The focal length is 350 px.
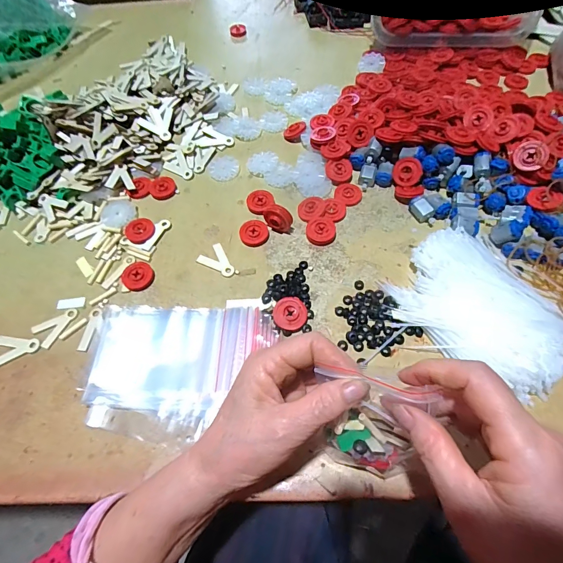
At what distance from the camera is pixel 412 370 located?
0.205m

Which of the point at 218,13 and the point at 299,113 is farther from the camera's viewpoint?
the point at 218,13

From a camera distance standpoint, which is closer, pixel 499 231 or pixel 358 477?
pixel 358 477

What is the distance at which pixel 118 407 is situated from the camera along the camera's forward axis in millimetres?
310

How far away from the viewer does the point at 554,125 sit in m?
0.384

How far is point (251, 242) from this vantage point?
0.390m

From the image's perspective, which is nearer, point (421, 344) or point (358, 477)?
point (358, 477)

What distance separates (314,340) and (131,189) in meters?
0.318

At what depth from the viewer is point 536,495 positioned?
151mm

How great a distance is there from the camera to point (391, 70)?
1.709 ft

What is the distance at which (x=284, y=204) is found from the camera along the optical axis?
42.2 cm

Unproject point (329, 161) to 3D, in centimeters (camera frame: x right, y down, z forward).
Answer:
(5.9, -14.7, 42.7)

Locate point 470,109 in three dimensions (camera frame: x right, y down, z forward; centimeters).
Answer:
(22.6, -20.6, 41.7)

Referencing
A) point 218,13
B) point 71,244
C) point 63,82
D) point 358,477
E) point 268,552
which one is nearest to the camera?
point 358,477

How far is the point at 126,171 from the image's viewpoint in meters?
0.433

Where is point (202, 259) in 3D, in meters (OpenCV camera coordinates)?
(-0.086, -0.024, 0.384)

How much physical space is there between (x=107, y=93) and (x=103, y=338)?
334mm

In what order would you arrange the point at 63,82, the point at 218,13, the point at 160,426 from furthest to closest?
the point at 218,13 → the point at 63,82 → the point at 160,426

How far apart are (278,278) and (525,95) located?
0.442m

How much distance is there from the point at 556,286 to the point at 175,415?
38.5 centimetres

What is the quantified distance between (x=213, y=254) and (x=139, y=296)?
0.293 feet

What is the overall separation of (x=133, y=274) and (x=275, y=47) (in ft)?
1.527

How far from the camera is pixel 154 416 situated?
0.311 meters
